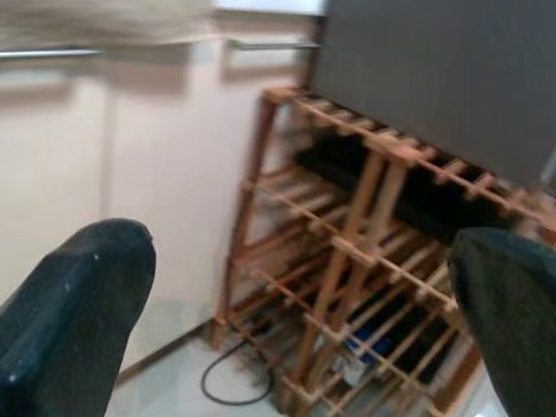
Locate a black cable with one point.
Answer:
(236,377)

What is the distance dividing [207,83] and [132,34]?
165 mm

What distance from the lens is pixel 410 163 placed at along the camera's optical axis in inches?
26.07

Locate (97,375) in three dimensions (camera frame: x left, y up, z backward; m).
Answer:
(0.028, -0.026, -0.075)

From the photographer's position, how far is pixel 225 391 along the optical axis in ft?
3.155

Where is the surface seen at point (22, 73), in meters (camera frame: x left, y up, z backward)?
(0.252, 0.133, -0.463)

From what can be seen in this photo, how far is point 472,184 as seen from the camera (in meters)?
0.680

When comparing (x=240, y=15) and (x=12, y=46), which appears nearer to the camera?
(x=12, y=46)

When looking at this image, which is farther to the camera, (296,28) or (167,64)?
(296,28)

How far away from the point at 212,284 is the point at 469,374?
51.0cm

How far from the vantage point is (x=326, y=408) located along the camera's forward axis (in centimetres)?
99.5

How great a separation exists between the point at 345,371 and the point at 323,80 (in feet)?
1.826

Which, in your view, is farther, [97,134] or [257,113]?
[257,113]

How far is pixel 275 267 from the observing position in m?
1.049

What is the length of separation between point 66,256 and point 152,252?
0.087ft

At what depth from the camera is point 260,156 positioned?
2.791ft

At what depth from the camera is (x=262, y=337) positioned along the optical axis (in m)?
1.033

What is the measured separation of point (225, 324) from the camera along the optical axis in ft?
3.400
